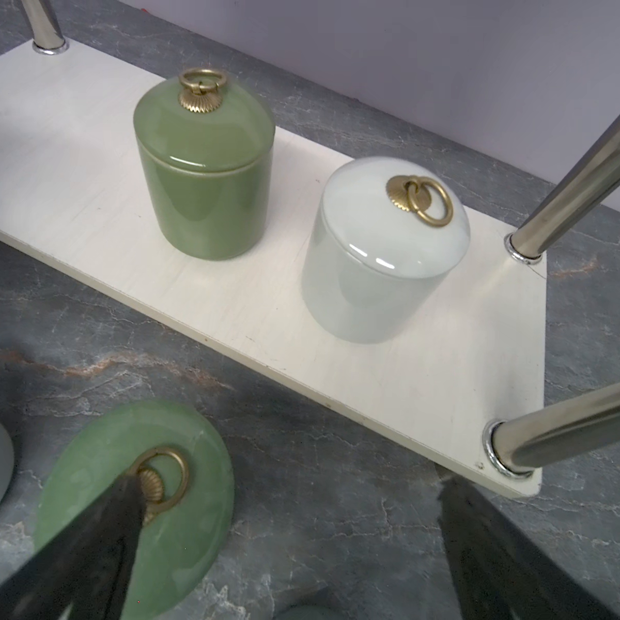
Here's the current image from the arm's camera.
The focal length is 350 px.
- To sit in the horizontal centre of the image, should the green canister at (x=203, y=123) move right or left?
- right
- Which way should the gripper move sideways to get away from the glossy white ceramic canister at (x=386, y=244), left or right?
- left
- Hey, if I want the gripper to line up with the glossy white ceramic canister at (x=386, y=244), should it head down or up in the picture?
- up
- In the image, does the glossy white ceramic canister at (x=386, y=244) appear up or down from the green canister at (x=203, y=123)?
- down
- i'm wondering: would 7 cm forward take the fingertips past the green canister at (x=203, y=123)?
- no
